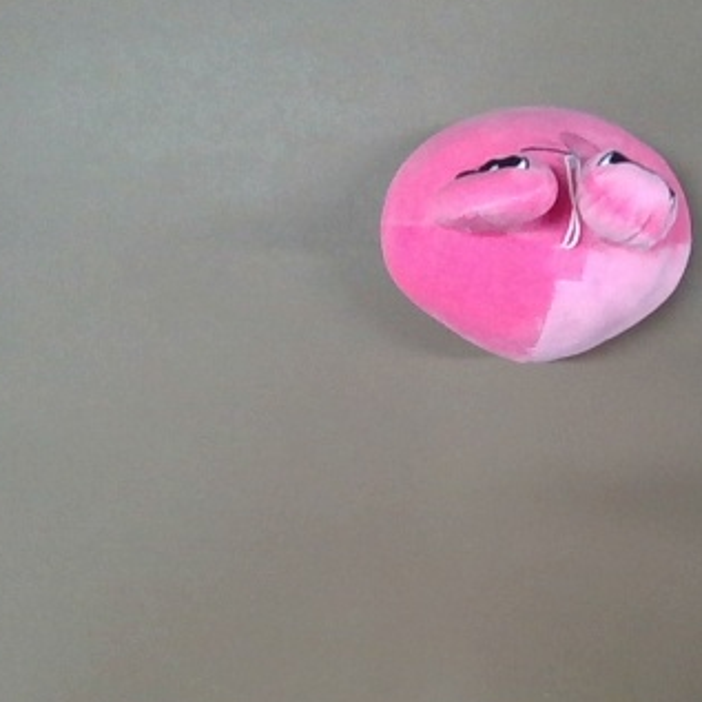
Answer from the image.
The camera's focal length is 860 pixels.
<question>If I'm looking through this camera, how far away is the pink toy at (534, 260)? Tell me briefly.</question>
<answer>Depth: 44.9 centimeters.</answer>
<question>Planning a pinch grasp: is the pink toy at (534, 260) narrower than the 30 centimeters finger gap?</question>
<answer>yes</answer>
